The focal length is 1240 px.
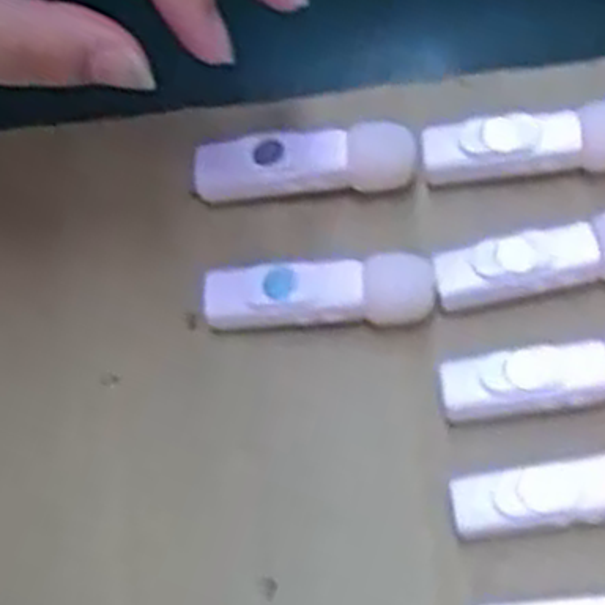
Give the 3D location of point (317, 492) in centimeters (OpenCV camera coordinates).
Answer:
(0.4, 5.2, 34.0)

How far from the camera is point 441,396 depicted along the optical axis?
1.111 ft

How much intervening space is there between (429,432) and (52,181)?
140 mm

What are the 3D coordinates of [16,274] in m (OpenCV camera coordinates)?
(-0.085, -0.008, 0.376)

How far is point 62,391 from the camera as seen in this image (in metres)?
0.360

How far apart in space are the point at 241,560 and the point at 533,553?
0.079 meters

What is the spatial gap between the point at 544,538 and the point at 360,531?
0.163 ft

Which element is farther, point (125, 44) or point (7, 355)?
point (7, 355)

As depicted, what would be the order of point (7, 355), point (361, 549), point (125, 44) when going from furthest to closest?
point (7, 355)
point (361, 549)
point (125, 44)

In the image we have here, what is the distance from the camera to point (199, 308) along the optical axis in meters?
0.365

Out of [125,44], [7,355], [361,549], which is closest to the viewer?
[125,44]

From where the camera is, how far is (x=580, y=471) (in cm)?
31.8

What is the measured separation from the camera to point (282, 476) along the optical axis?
34.3 centimetres

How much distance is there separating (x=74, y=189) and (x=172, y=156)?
0.103 feet

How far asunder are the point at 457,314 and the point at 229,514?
0.085m

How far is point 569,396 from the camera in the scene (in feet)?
1.083

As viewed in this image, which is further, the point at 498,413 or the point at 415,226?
the point at 415,226

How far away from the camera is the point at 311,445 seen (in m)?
0.345

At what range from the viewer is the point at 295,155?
367 mm

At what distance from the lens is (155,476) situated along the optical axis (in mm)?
347

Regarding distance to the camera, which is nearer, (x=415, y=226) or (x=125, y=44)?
(x=125, y=44)

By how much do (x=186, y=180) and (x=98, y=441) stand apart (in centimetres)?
8.6

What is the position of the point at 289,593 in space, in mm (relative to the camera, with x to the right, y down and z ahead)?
(-4, 78, 331)
